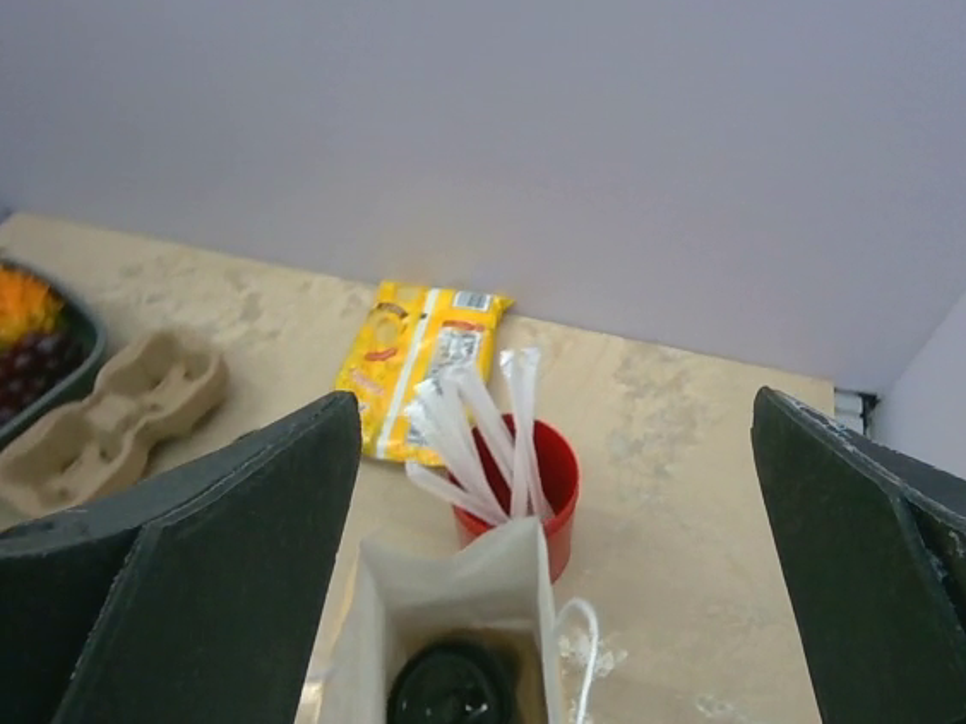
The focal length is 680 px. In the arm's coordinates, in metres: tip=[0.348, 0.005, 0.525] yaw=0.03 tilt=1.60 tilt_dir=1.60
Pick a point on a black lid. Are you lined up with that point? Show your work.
Black lid: pixel (454, 682)
Spot straight below the gripper: (546, 699)
Gap right in the image ≈ -0.062 m
Gap up in the image ≈ 0.033 m
Image right, in the arm's axes = (cos(yaw), sin(yaw)) = (cos(0.03), sin(0.03)) = (1.000, 0.030)
Image up, in the arm's axes = (-sin(yaw), cos(yaw)) = (-0.030, 1.000)
Move = gap right * image right + gap up * image up = -0.062 * (1.000, 0.030) + 0.033 * (-0.030, 1.000) = (-0.063, 0.031) m
New position = tip + move = (0.348, 0.005) + (-0.063, 0.031) = (0.285, 0.036) m
Length of the move = sqrt((-0.063)^2 + 0.031^2) = 0.070 m
Lined up (within 0.02 m)? 0.070 >= 0.02, so no
